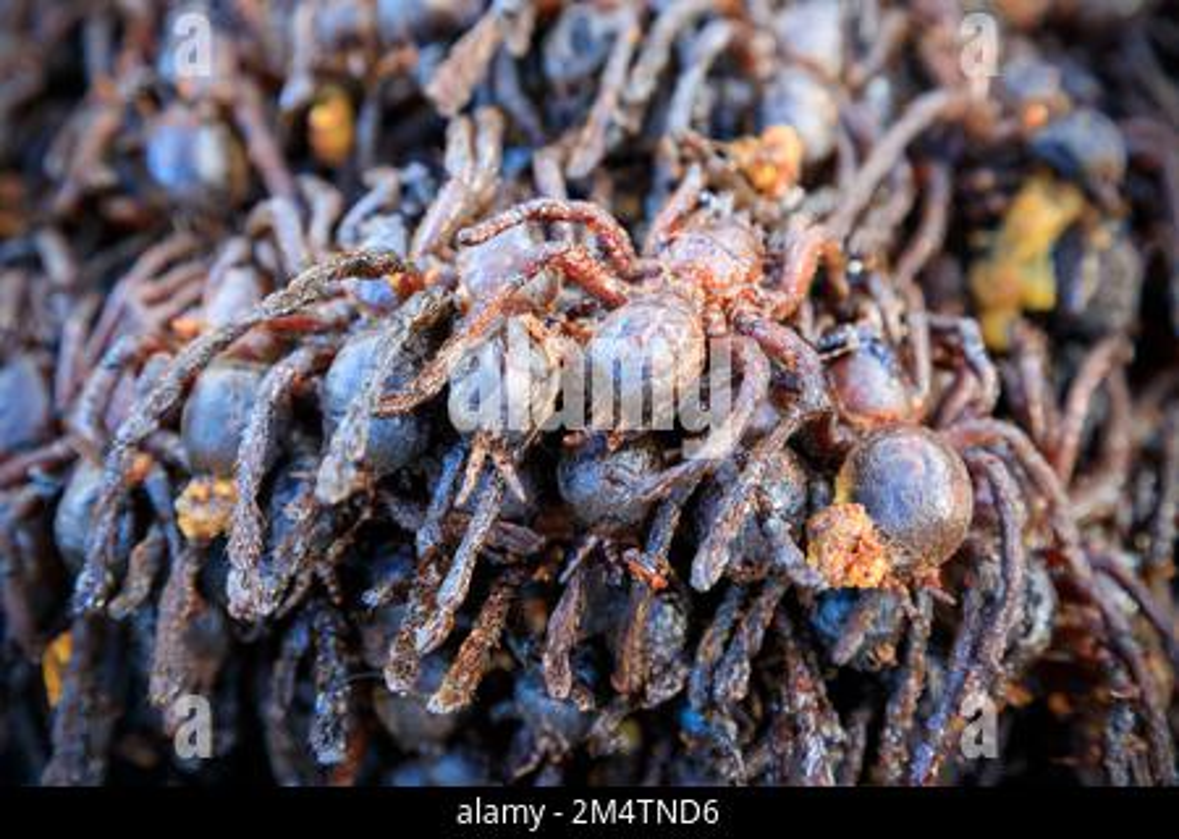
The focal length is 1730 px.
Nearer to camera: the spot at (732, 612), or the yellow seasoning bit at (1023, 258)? spot at (732, 612)
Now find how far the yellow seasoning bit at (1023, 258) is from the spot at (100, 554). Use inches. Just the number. 4.6
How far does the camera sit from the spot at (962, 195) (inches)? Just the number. 8.8
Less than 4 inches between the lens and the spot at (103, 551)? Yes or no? no
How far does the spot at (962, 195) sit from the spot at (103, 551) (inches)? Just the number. 4.5
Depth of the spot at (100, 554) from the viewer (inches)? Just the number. 7.5
